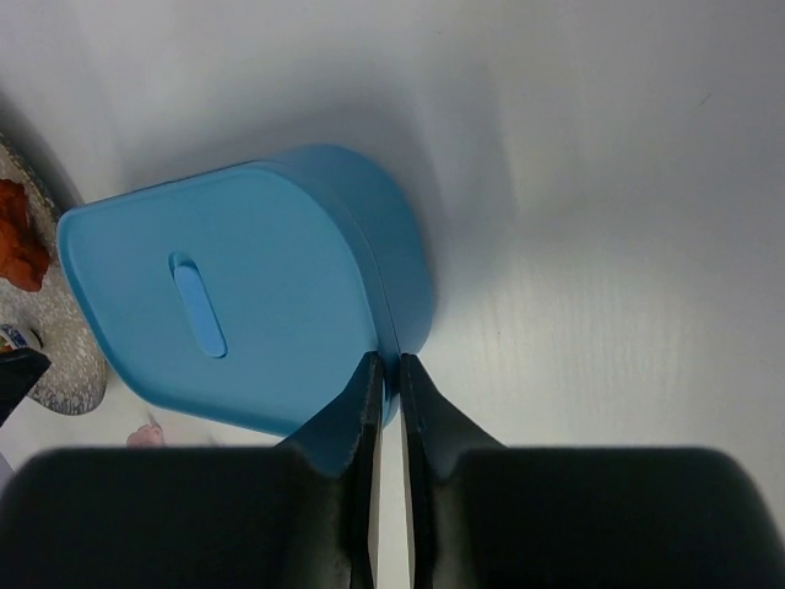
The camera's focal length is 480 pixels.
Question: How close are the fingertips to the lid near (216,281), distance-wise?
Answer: ~7.8 cm.

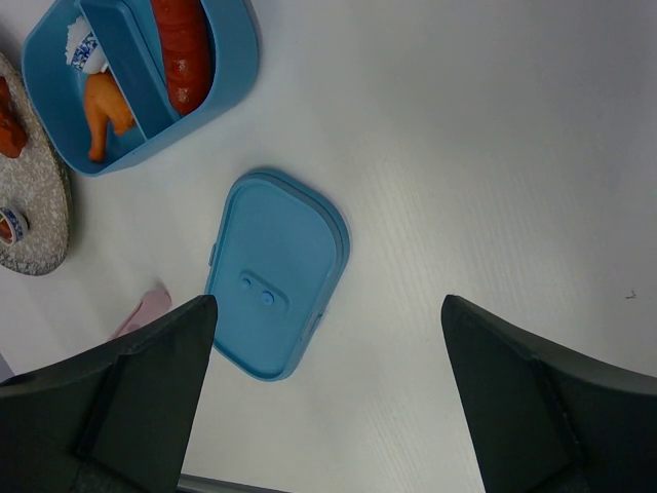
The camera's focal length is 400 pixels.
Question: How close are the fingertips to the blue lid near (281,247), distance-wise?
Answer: ~14.6 cm.

